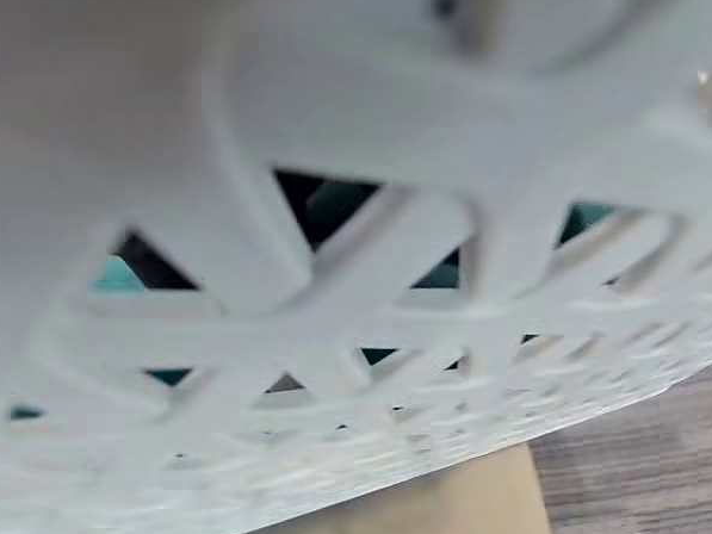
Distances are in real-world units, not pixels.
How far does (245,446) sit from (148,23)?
80mm

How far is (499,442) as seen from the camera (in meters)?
0.142

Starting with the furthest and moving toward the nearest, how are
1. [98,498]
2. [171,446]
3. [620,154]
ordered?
1. [98,498]
2. [171,446]
3. [620,154]

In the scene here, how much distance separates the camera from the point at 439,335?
6.1 cm

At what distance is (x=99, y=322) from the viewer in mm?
40

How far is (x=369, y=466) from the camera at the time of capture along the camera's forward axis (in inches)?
5.12

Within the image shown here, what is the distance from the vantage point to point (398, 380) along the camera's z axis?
69mm

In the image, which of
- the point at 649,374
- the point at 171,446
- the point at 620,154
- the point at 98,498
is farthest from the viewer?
the point at 649,374

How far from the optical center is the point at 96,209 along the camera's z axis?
3.8 cm

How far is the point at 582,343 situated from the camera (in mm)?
123

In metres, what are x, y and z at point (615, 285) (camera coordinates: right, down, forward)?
(0.046, 0.003, 0.066)

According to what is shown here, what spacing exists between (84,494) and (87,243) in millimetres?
86

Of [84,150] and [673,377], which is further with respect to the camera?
[673,377]

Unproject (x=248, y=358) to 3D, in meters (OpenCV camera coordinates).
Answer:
(-0.015, 0.013, 0.051)

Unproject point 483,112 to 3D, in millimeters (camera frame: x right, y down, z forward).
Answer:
(13, -15, 37)

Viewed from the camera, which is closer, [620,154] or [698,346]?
[620,154]

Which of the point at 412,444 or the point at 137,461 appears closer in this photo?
the point at 137,461

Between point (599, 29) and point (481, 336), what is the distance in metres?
0.046

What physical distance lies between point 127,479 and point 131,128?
0.070 meters

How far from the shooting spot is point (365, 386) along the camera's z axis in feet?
0.221

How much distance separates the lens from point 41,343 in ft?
0.128

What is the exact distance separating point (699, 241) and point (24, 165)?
11.2cm
